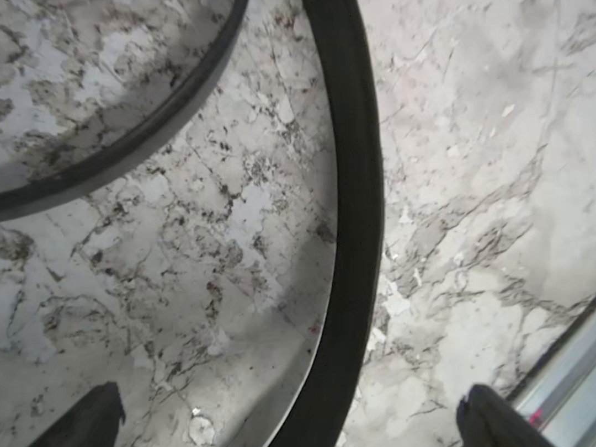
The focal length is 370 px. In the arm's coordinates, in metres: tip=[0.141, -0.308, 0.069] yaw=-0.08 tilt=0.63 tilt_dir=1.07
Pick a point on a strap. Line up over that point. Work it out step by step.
Strap: at (351, 139)
Where the gripper would land: (243, 339)
Offset right in the picture ≈ 0.041 m
Offset up in the picture ≈ 0.076 m
Picture right, in the arm's axes = (cos(yaw), sin(yaw)) = (cos(-0.08), sin(-0.08)) = (0.997, -0.080)
Picture up, in the arm's axes = (-sin(yaw), cos(yaw)) = (0.080, 0.997)
Move = offset right * picture right + offset up * picture up = 0.041 * (0.997, -0.080) + 0.076 * (0.080, 0.997) = (0.047, 0.072) m
Goal = tip + move = (0.141, -0.308) + (0.047, 0.072) = (0.188, -0.236) m
Distance to move = sqrt(0.047^2 + 0.072^2) = 0.086 m
Lined up already (within 0.02 m)? 0.086 >= 0.02, so no
